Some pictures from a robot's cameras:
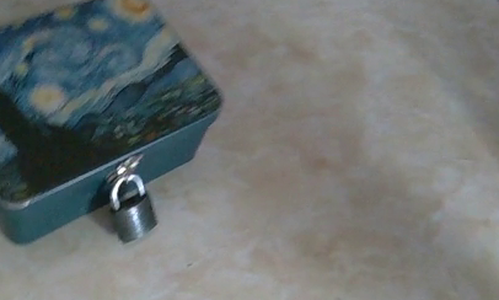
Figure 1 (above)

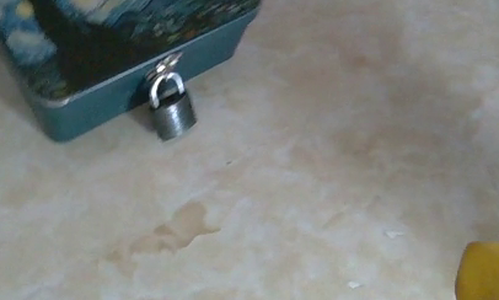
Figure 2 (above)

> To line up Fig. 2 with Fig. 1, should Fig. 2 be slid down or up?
down
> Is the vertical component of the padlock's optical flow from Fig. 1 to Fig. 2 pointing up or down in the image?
up
